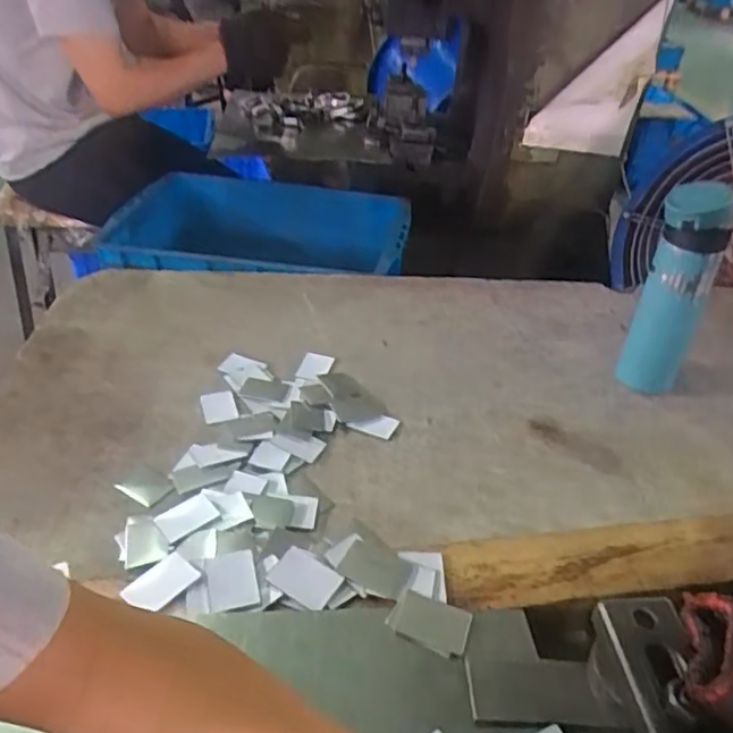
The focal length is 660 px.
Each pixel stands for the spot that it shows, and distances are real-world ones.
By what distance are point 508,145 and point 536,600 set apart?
1065 millimetres

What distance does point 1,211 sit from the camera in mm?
1363

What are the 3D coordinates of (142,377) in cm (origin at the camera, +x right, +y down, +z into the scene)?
(-24.8, 1.2, 73.6)

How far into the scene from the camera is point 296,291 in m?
0.894

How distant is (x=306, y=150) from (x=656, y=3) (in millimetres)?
673

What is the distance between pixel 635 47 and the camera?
3.760ft

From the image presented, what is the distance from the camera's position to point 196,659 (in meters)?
0.277

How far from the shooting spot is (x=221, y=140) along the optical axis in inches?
51.14

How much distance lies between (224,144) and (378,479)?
92.1 centimetres

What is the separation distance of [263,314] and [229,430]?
0.221 metres

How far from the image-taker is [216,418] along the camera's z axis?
68.7 centimetres

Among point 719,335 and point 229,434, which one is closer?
point 229,434

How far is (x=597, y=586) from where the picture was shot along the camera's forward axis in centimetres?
49.7

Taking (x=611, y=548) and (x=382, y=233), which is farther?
(x=382, y=233)

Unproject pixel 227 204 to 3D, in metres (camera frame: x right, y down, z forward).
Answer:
(-0.260, -0.303, 1.243)

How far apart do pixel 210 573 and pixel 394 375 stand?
348 mm

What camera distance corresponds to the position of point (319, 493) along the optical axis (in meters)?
0.610

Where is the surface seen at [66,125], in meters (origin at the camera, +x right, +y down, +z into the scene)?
(-0.572, -0.459, 1.265)

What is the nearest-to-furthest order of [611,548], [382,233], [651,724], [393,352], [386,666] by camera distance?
1. [651,724]
2. [386,666]
3. [611,548]
4. [393,352]
5. [382,233]

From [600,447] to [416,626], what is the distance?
0.322 meters

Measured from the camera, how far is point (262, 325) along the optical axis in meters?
0.829

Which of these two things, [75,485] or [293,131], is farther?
[293,131]

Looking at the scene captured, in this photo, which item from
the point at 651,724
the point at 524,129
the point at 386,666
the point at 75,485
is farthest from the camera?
the point at 524,129
